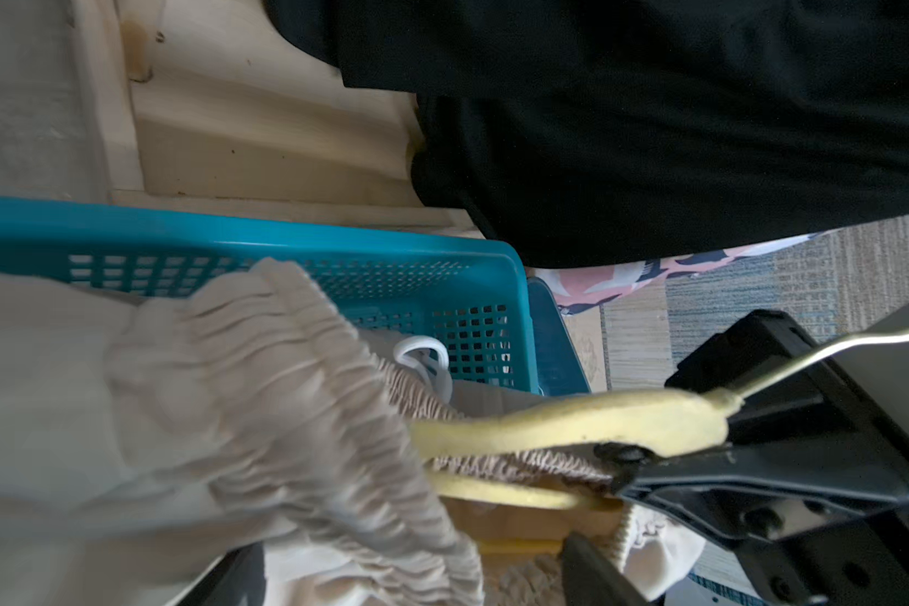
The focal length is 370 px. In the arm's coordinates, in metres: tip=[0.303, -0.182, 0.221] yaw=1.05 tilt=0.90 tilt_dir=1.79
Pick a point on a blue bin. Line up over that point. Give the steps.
Blue bin: at (442, 288)
Where the gripper would land: (213, 415)
Gap right in the picture: about 0.164 m
Gap up in the picture: about 0.090 m
Picture right, in the arm's axes = (cos(yaw), sin(yaw)) = (cos(1.05), sin(1.05)) = (0.498, 0.867)
Picture up, in the arm's axes = (-sin(yaw), cos(yaw)) = (-0.867, 0.498)
Move = gap right * picture right + gap up * picture up = 0.164 * (0.498, 0.867) + 0.090 * (-0.867, 0.498) = (0.004, 0.187) m
Target = tip + move = (0.303, -0.182) + (0.004, 0.187) = (0.307, 0.005) m
Length of the move = sqrt(0.004^2 + 0.187^2) = 0.187 m
Already lined up (within 0.02 m)? 0.187 >= 0.02, so no
